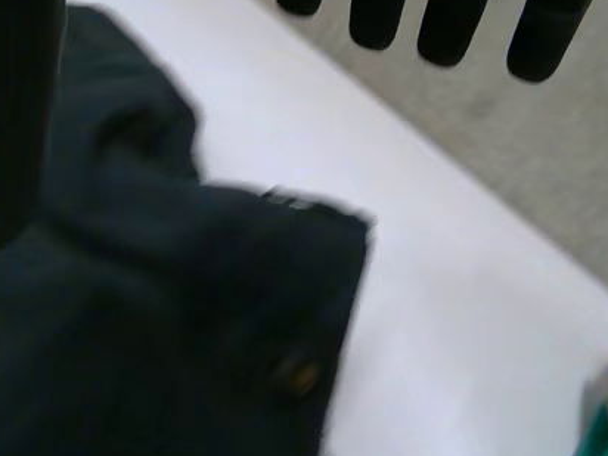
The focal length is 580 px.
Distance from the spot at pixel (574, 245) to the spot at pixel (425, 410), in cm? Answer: 40.4
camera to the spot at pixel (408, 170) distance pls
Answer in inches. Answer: 24.5
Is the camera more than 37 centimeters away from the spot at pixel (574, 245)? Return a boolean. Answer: True
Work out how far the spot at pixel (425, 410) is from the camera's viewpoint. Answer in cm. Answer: 36.7
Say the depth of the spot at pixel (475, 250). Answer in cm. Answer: 56.6
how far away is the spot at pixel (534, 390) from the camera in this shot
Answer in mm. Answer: 443
